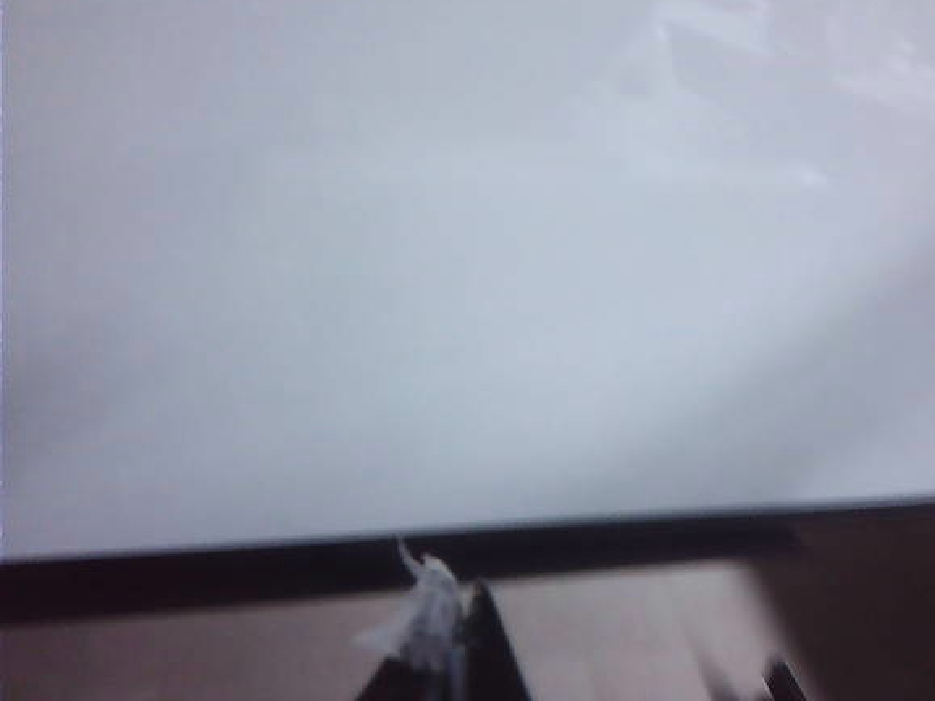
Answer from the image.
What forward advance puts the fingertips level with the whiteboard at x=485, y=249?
248 millimeters.
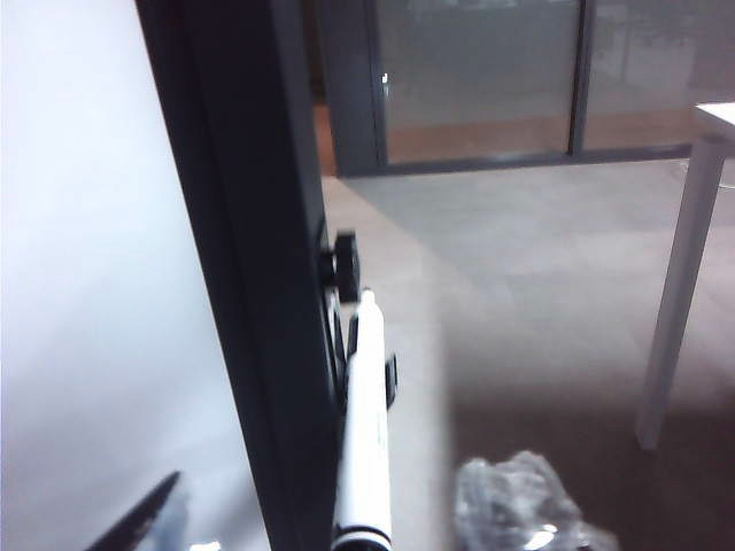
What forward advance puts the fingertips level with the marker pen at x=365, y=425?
44 millimeters.
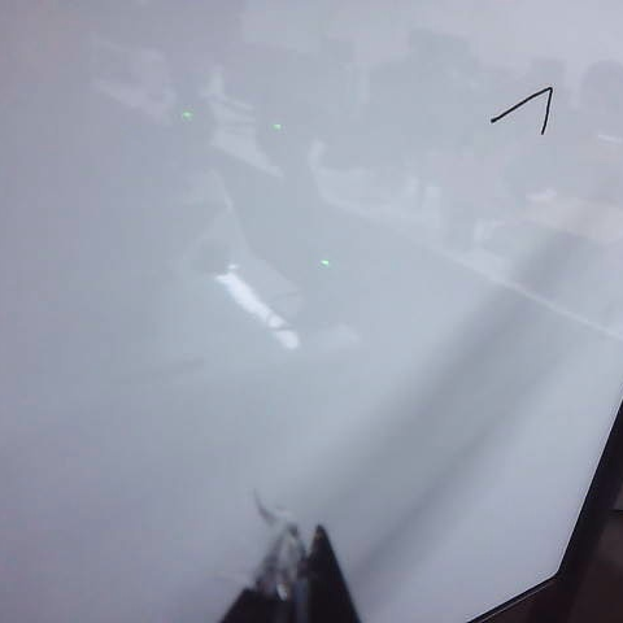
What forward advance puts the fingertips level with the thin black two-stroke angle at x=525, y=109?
319 millimeters.
